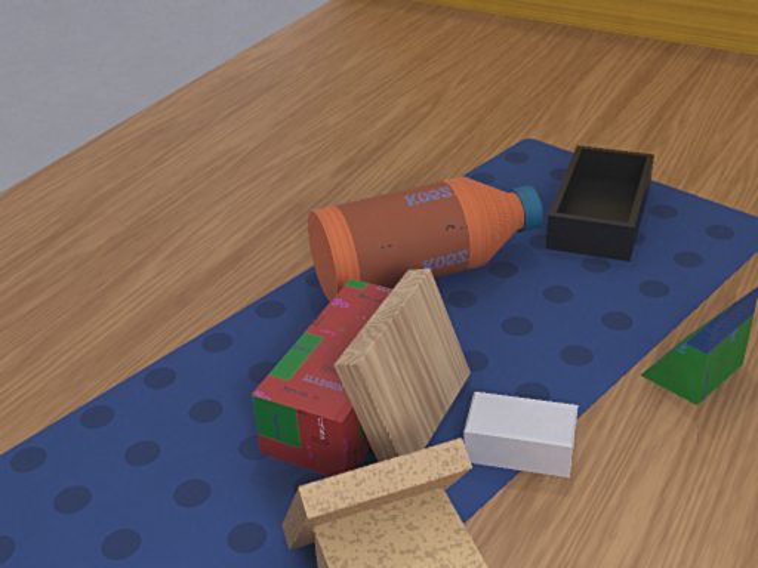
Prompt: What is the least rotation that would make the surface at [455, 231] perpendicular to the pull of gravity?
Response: roughly 62°

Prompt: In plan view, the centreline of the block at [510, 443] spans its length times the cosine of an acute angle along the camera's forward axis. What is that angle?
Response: roughly 74°

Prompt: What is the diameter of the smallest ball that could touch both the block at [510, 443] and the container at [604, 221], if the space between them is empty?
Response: roughly 17.9cm

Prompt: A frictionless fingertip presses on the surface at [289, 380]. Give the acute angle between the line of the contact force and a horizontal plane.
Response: roughly 90°

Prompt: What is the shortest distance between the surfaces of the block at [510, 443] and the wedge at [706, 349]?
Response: roughly 6.8cm

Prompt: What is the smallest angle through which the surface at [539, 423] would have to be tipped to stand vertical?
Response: roughly 90°

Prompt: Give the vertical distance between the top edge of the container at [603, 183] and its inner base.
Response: roughly 2.3cm

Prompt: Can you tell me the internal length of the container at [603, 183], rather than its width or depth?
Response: roughly 9.7cm

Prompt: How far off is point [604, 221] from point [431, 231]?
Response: roughly 12.6cm

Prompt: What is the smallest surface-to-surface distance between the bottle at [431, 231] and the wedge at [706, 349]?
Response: roughly 12.5cm

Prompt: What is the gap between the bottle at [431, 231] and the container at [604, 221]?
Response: roughly 0.7cm

